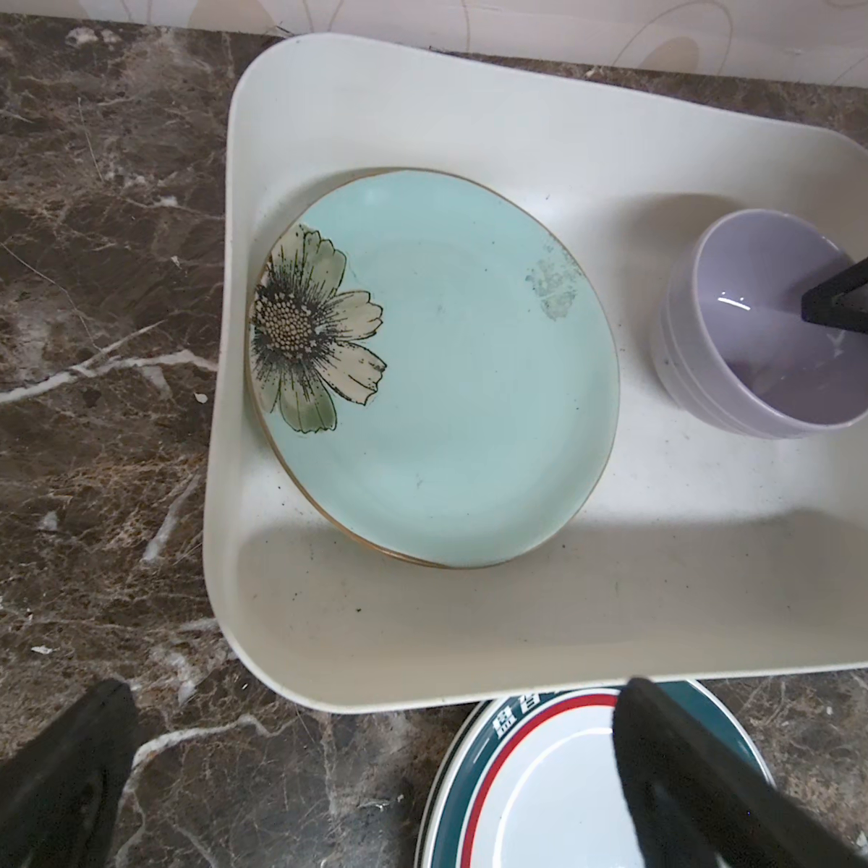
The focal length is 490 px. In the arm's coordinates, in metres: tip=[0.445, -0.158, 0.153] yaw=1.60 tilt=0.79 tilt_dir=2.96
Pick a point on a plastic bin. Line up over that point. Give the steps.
Plastic bin: at (737, 526)
Going straight down, the gripper lands at: (306, 646)
Error right in the picture ~ 0.248 m
Error up in the picture ~ 0.054 m
Picture right, in the arm's axes = (cos(yaw), sin(yaw)) = (cos(1.60), sin(1.60)) = (-0.029, 1.000)
Picture up, in the arm's axes = (-sin(yaw), cos(yaw)) = (-1.000, -0.029)
Move = error right * picture right + error up * picture up = 0.248 * (-0.029, 1.000) + 0.054 * (-1.000, -0.029) = (-0.061, 0.246) m
New position = tip + move = (0.445, -0.158) + (-0.061, 0.246) = (0.384, 0.088) m
Distance to move = sqrt((-0.061)**2 + 0.246**2) = 0.253 m
Already lined up (within 0.02 m)? 0.253 >= 0.02, so no
